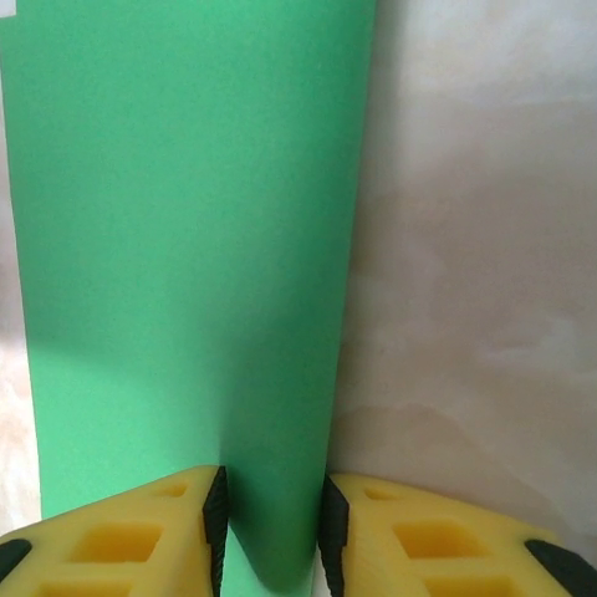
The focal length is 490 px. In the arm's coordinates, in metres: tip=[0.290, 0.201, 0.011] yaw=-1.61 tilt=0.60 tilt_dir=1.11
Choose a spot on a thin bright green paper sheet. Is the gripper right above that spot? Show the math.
Thin bright green paper sheet: at (185, 131)
Spot straight below the gripper: (279, 488)
Gap right in the image: about -0.018 m
Gap up in the image: about 0.065 m
Image right, in the arm's axes = (cos(yaw), sin(yaw)) = (cos(-1.61), sin(-1.61)) = (-0.039, -0.999)
Image up, in the arm's axes = (-sin(yaw), cos(yaw)) = (0.999, -0.039)
Move = gap right * image right + gap up * image up = -0.018 * (-0.039, -0.999) + 0.065 * (0.999, -0.039) = (0.066, 0.015) m
Target = tip + move = (0.290, 0.201) + (0.066, 0.015) = (0.356, 0.216) m
Distance to move = sqrt(0.066^2 + 0.015^2) = 0.068 m
Lined up (within 0.02 m)? 0.068 >= 0.02, so no
